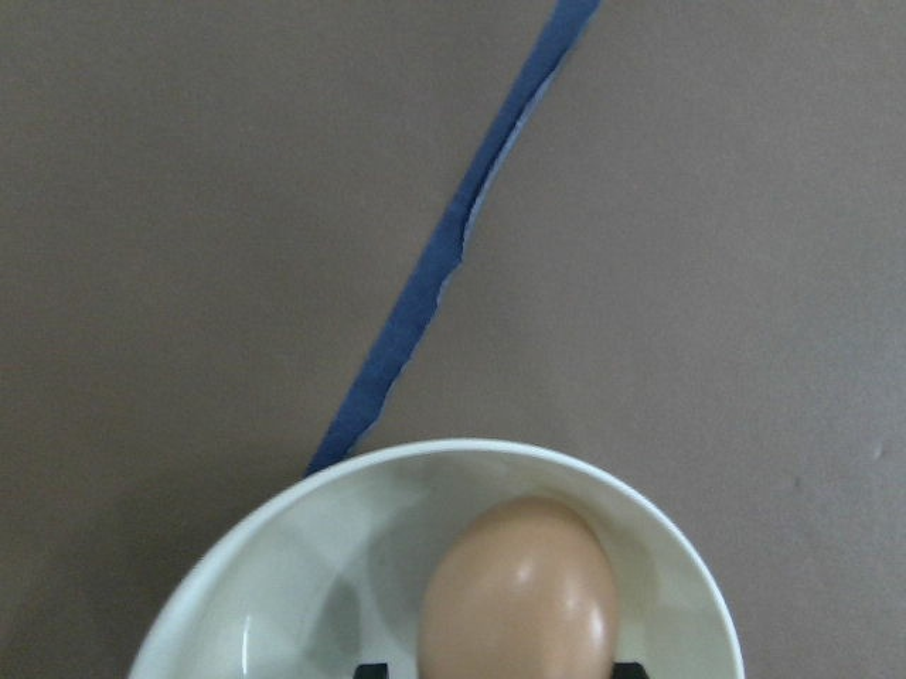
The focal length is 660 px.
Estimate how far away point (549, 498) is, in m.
0.162
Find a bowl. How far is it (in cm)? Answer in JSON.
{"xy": [309, 590], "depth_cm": 15.8}
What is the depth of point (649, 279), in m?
0.177
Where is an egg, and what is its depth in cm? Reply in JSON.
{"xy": [520, 594], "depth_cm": 14.5}
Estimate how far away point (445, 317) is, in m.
0.167
